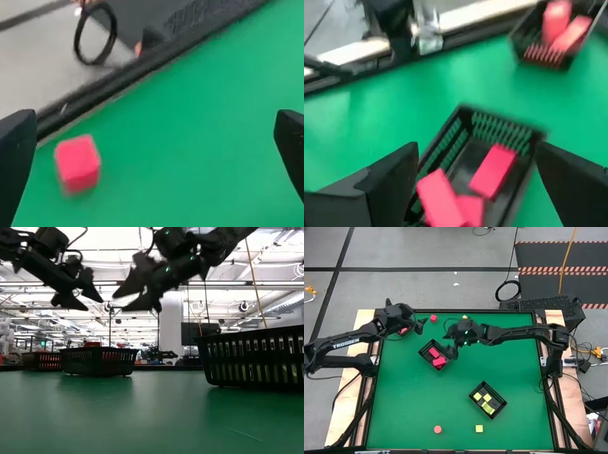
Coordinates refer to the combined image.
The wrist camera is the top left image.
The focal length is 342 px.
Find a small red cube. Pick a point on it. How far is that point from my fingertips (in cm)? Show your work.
Where the fingertips would meet: pixel (155, 129), depth ~ 11.0 cm
Small red cube: pixel (77, 163), depth ~ 27.9 cm
Ahead = object depth - fingertip depth = 27.9 - 11.0 = 16.9 cm
Right of the fingertips ~ -4.8 cm
Down from the fingertips ~ 5.8 cm
Distance = sqrt(ahead**2 + right**2 + down**2) = sqrt(16.9**2 + (-4.8)**2 + 5.8**2) = 18.5 cm
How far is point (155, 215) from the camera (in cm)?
28.2
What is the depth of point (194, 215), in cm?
28.6
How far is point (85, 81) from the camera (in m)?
1.492
